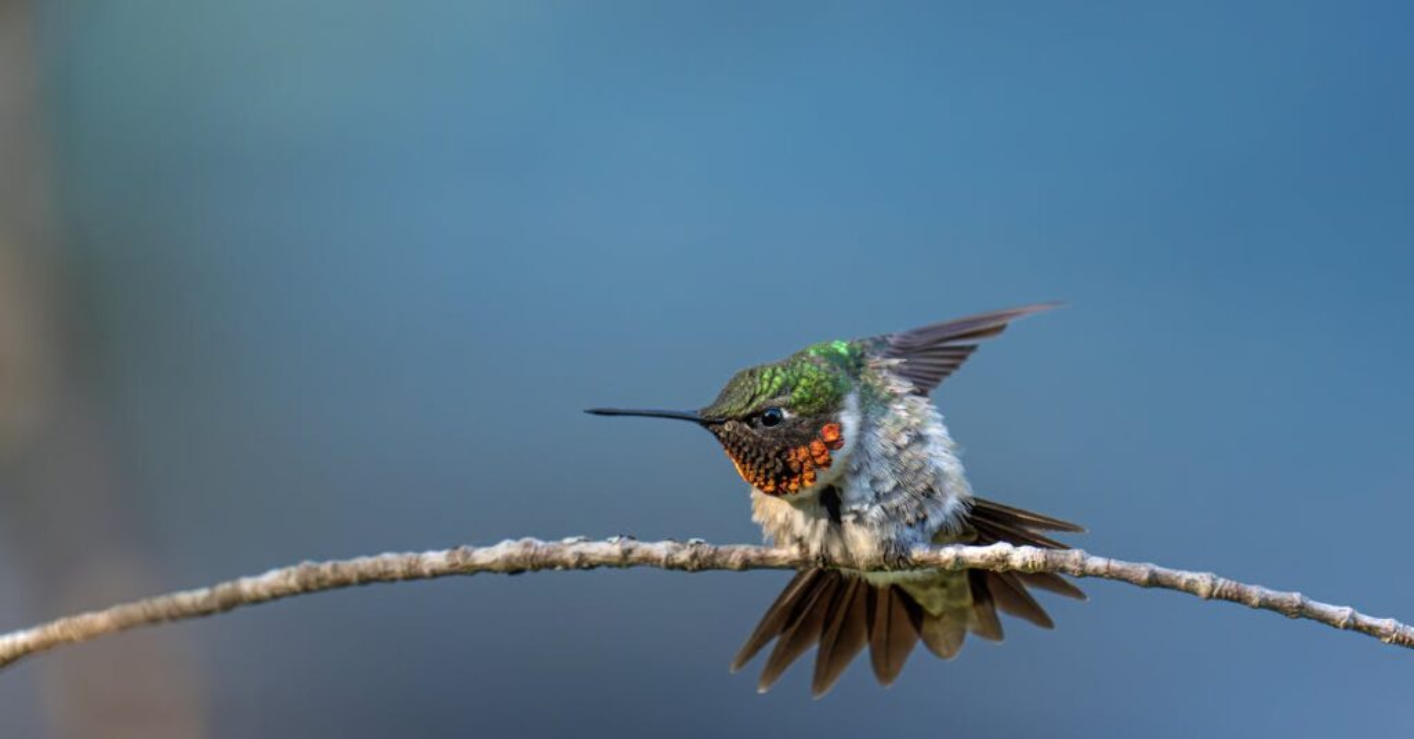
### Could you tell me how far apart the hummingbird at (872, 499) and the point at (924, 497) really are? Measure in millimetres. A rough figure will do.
Roughly 7 mm.

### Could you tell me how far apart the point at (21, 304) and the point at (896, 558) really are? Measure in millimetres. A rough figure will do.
Roughly 132 mm.

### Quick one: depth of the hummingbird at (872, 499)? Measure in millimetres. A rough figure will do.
Roughly 246 mm.

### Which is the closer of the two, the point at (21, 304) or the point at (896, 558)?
The point at (896, 558).

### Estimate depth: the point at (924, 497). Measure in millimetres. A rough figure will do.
Roughly 248 mm.

